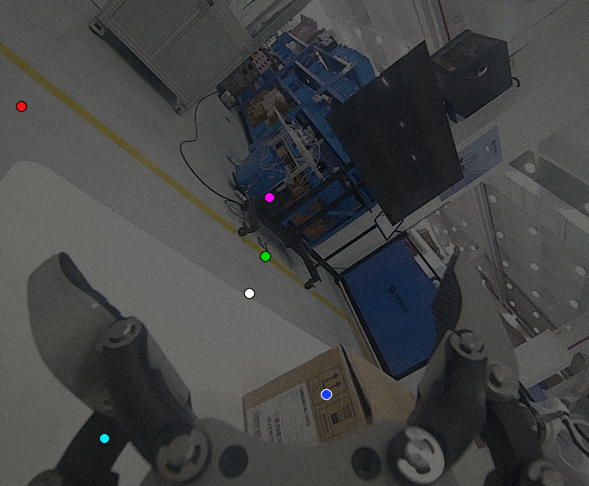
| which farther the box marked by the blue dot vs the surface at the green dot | the surface at the green dot |
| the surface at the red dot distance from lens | 128 centimetres |
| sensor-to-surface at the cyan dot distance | 8 centimetres |
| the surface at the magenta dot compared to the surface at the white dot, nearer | the surface at the white dot |
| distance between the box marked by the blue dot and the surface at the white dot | 174 centimetres |
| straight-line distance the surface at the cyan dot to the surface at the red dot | 177 centimetres |
